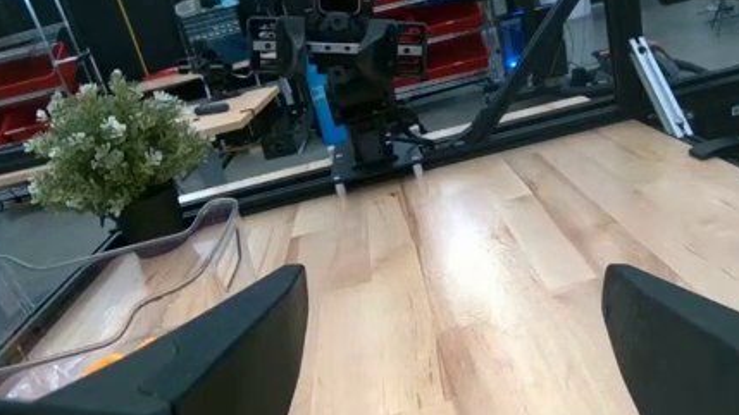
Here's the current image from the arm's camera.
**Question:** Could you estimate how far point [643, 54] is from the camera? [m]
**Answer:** Roughly 0.714 meters.

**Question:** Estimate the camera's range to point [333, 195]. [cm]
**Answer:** About 76.3 centimeters from the camera.

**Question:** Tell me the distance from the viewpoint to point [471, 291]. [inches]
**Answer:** Approximately 18.1 inches.

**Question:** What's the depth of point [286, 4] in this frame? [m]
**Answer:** 0.613 meters.

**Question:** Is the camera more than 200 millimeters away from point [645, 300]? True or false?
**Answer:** False.

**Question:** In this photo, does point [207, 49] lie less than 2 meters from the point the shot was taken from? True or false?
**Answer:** False.

